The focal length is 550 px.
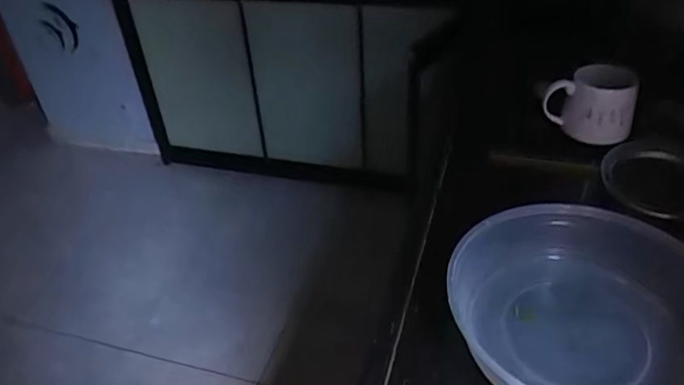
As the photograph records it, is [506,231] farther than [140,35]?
No

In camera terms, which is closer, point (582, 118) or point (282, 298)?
point (582, 118)

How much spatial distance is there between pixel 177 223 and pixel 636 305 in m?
1.67

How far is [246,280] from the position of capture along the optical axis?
1.71 metres

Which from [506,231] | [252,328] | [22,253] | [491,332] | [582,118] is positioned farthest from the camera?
[22,253]

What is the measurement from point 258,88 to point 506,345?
5.248 ft

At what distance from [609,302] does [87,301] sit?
1628 millimetres

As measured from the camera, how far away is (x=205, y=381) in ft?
4.70

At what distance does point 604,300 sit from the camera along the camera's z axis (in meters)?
0.55

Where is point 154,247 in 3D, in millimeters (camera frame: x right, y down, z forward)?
(-656, 190, 1892)

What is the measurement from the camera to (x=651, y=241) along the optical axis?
0.54 metres

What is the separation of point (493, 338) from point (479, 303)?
0.04m

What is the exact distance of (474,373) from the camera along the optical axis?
49.7 cm

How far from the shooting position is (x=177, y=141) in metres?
2.12

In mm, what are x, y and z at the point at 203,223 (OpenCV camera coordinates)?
(-488, 110, 1908)

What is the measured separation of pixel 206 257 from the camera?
70.27 inches

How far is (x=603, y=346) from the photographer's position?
0.52 meters

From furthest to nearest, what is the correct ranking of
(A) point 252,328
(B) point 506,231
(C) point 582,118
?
(A) point 252,328, (C) point 582,118, (B) point 506,231

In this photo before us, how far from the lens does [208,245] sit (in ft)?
5.97

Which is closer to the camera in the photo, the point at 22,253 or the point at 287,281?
the point at 287,281

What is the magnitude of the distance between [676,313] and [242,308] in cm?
132.1

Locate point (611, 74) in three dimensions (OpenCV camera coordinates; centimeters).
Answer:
(36.6, -16.1, 75.2)

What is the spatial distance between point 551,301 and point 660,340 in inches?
3.85
